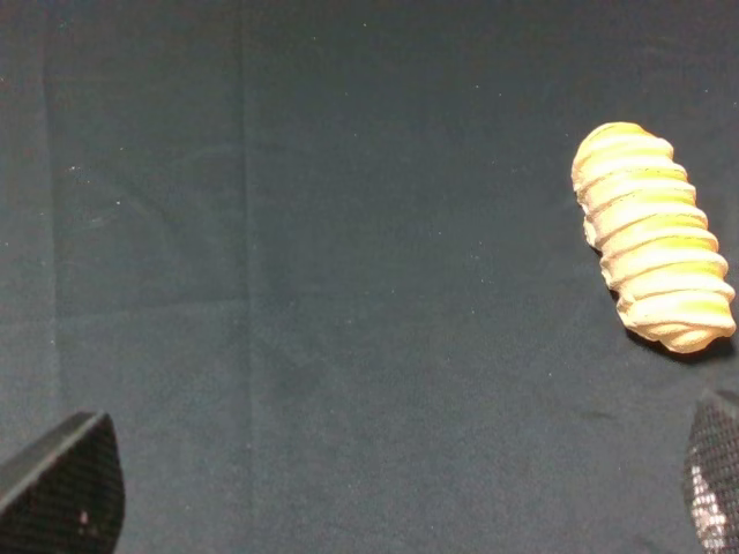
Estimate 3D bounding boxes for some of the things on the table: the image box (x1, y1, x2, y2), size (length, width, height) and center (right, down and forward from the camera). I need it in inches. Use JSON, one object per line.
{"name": "spiral pastry roll", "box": [572, 122, 736, 353], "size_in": [5.4, 2.2, 1.6], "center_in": [6.1, -0.9, 15.6]}

